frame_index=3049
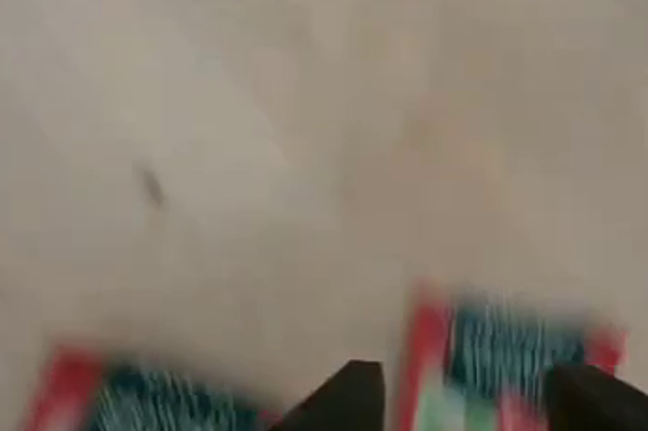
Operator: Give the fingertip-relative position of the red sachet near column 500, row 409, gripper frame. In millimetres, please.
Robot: 16 mm to the right, 44 mm down, 55 mm forward
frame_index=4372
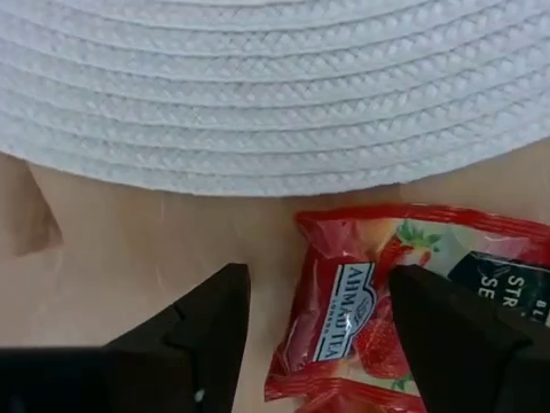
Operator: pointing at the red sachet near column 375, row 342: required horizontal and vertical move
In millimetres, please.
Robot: 14 mm to the right, 12 mm down
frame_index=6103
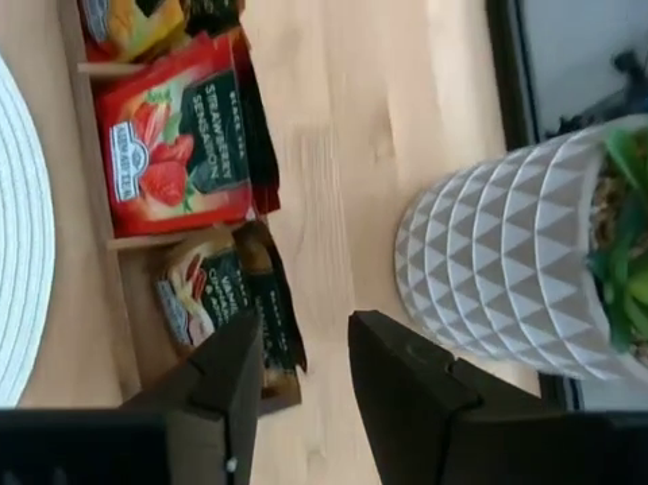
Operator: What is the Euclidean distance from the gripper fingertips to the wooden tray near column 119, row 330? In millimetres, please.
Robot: about 141 mm
